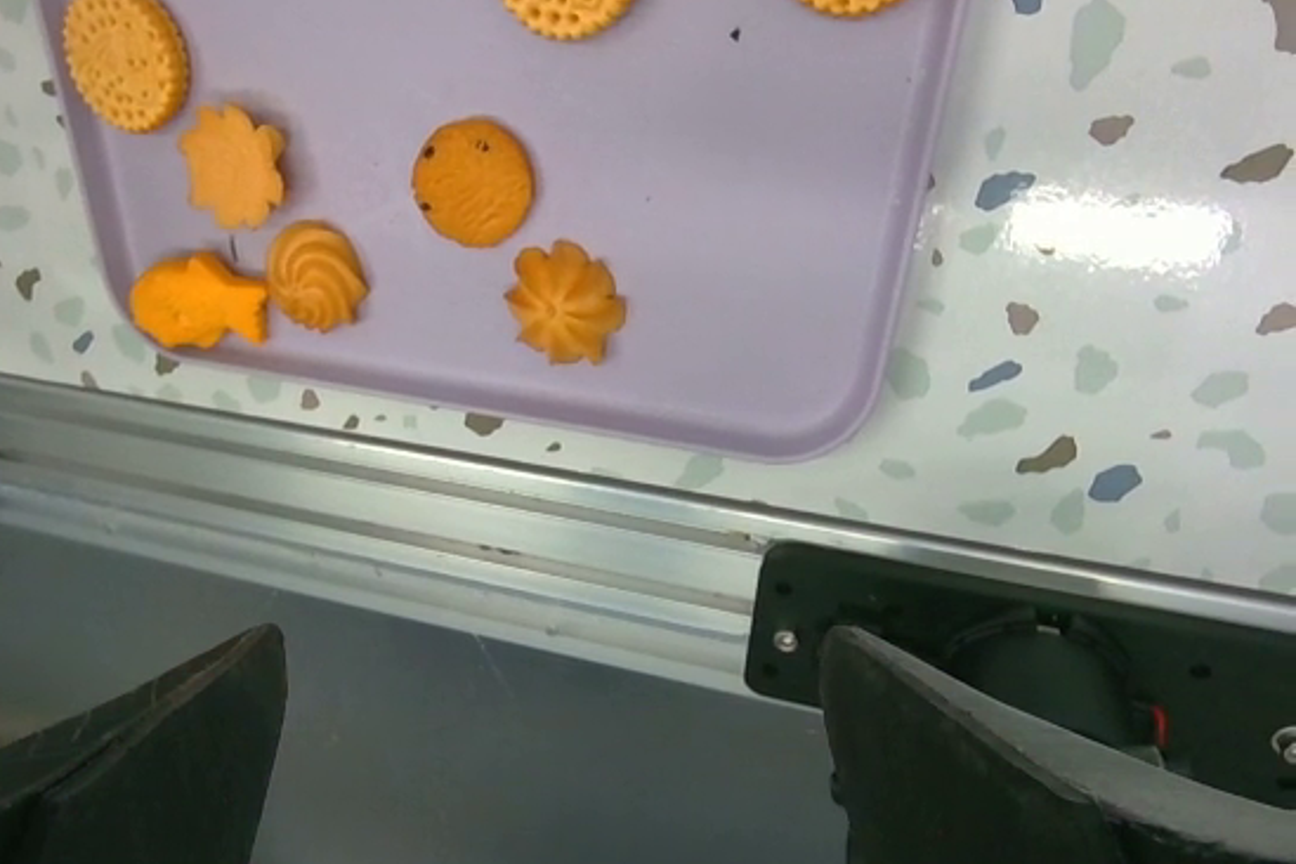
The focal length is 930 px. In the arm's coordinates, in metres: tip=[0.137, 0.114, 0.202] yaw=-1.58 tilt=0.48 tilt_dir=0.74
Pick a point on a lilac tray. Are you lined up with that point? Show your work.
Lilac tray: at (732, 145)
Spot straight below the gripper: (752, 310)
Offset right in the picture: about -0.011 m
Offset up in the picture: about 0.051 m
Picture right, in the arm's axes = (cos(yaw), sin(yaw)) = (cos(-1.58), sin(-1.58)) = (-0.009, -1.000)
Picture up, in the arm's axes = (-sin(yaw), cos(yaw)) = (1.000, -0.009)
Move = offset right * picture right + offset up * picture up = -0.011 * (-0.009, -1.000) + 0.051 * (1.000, -0.009) = (0.051, 0.011) m
New position = tip + move = (0.137, 0.114) + (0.051, 0.011) = (0.188, 0.125) m
Length of the move = sqrt(0.051^2 + 0.011^2) = 0.052 m
Lined up (within 0.02 m)? 0.052 >= 0.02, so no
